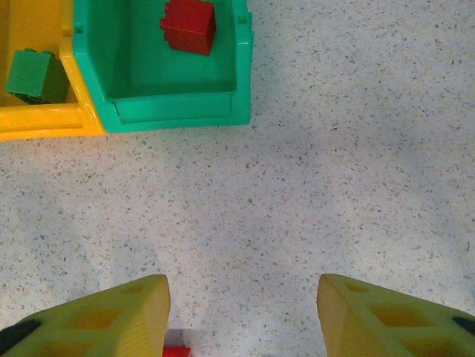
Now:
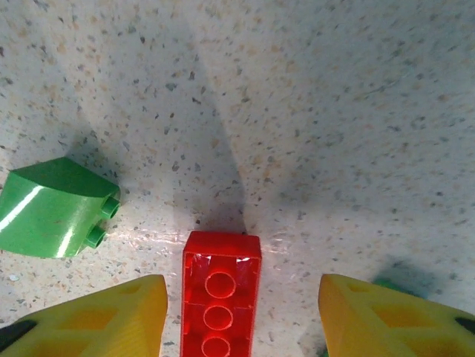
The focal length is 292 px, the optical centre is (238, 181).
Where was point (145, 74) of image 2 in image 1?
[131, 264]
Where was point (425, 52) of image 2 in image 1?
[261, 243]
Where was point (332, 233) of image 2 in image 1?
[233, 342]
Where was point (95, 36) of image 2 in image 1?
[109, 249]
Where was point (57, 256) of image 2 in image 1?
out of view
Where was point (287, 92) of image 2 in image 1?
[199, 267]
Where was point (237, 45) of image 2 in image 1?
[174, 248]
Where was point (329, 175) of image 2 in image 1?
[226, 308]
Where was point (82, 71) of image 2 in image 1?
[101, 265]
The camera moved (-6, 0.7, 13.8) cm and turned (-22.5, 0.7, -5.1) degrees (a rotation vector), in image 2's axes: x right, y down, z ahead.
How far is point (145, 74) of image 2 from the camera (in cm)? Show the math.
Same point in image 1: (131, 264)
Lens distortion: small
With the camera's turn undone = (131, 264) rotated by (22.5, -0.7, 5.1) degrees = (128, 138)
Parallax in y = 138 - 74 = 64 px
Pixels from centre = 138 - 181 = -43 px
Depth = (focal length × move down - pixels from centre × move ahead) / parallax = (292 × 0.7 - (-43) × 13.8) / 64 = (204.4 - (-593.4)) / 64 = 797.8 / 64 = 12.5 cm
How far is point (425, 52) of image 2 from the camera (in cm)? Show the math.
Same point in image 1: (261, 243)
Lens distortion: small
With the camera's turn undone = (261, 243) rotated by (22.5, -0.7, 5.1) degrees = (257, 129)
Parallax in x = 257 - 425 = -168 px
Pixels from centre = 257 - 238 = 19 px
Depth = (focal length × move right - pixels from centre × move ahead) / parallax = (292 × (-6) - 19 × 13.8) / (-168) = (-1752 - 262.2) / (-168) = -2014.2 / (-168) = 12.0 cm
